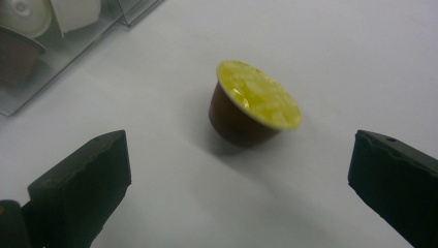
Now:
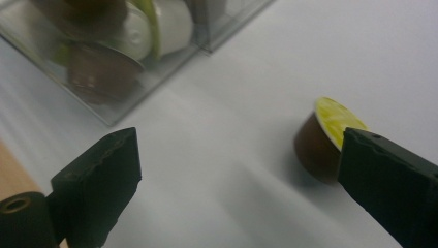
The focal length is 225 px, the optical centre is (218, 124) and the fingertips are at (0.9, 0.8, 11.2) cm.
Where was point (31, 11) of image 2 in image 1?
out of view
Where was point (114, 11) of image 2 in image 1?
out of view
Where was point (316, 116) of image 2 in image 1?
[220, 83]
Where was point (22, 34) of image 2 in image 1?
out of view
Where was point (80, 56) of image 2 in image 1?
out of view
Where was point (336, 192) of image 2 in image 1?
[255, 154]
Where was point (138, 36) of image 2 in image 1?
[26, 7]
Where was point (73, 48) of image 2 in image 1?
out of view
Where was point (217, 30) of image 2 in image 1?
[135, 1]
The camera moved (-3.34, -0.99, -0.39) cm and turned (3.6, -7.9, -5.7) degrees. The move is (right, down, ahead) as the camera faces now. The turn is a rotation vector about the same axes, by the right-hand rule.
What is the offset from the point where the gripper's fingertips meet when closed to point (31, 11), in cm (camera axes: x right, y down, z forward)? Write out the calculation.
Same point in image 1: out of view, so can't triangulate
Depth ≈ 11.8 cm
Right of the camera = (x - centre x) · depth / focal length = (31 - 218) · 11.8 / 225 = -9.8 cm
Down from the camera = (y - centre y) · depth / focal length = (11 - 124) · 11.8 / 225 = -5.9 cm
From the fingertips = (right, down, depth) - fingertips = (-9.8, -5.9, 11.8) - (0.9, 0.8, 11.2) = (-10.7, -6.7, 0.6) cm
Between the fingers? no
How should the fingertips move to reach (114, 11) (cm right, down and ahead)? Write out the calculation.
Same point in image 1: out of view, so can't triangulate
Depth ≈ 11.9 cm
Right of the camera = (x - centre x) · depth / focal length = (114 - 218) · 11.9 / 225 = -5.5 cm
Down from the camera = (y - centre y) · depth / focal length = (11 - 124) · 11.9 / 225 = -6.0 cm
From the fingertips = (right, down, depth) - fingertips = (-5.5, -6.0, 11.9) - (0.9, 0.8, 11.2) = (-6.4, -6.8, 0.7) cm
Between the fingers? no
